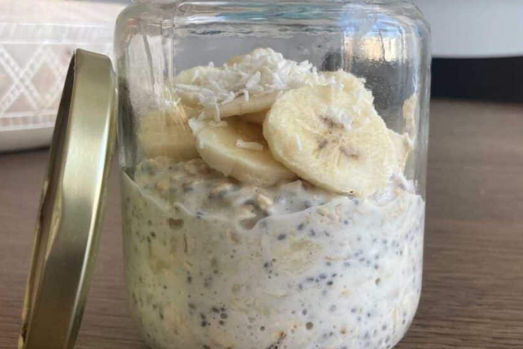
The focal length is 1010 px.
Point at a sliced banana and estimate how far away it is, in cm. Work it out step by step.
Location: (331, 140)
Edges: (272, 107), (390, 173)
Apparent span = sqrt((390 - 272)^2 + (173 - 107)^2) = 135 px
Actual span: about 3.4 cm
Depth = focal length * actual span / apparent span = 1010 * 3.4 / 135 = 25.4 cm
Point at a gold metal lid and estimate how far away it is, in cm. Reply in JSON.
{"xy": [68, 217], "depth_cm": 23.9}
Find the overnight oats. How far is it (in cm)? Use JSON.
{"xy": [271, 224], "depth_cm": 24.8}
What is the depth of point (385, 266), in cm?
26.4
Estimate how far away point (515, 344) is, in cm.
28.1
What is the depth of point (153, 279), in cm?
26.5
